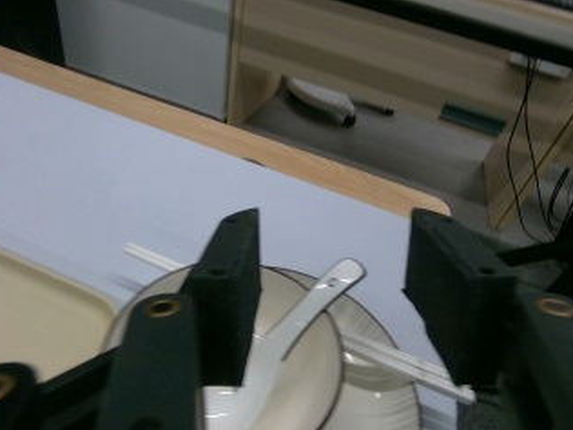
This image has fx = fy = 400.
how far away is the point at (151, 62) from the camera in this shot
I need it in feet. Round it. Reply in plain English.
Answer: The point at (151, 62) lies at roughly 5 feet from the camera.
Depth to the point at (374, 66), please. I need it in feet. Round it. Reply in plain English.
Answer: The point at (374, 66) appears at a camera distance of 4 feet.
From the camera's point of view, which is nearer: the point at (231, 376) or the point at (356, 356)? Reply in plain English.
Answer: Weighing the point at (231, 376) against the point at (356, 356) for camera distance, the nearer is the point at (231, 376).
